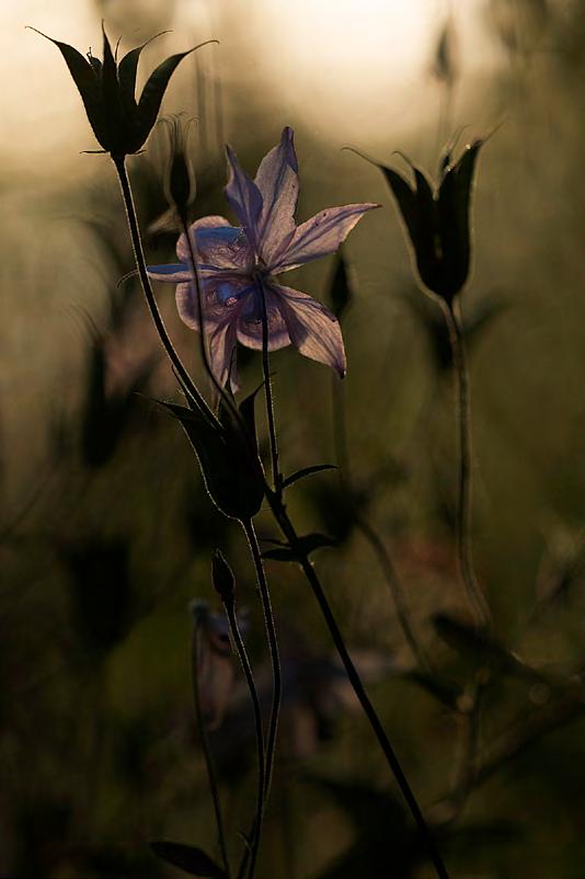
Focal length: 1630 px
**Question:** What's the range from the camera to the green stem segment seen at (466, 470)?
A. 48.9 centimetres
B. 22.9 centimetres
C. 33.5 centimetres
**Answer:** C.

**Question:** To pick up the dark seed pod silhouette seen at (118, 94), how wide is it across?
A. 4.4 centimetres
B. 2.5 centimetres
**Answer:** B.

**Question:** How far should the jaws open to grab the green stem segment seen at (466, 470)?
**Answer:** 0.2 centimetres

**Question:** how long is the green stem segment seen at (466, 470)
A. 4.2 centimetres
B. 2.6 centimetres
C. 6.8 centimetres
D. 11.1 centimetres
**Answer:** C.

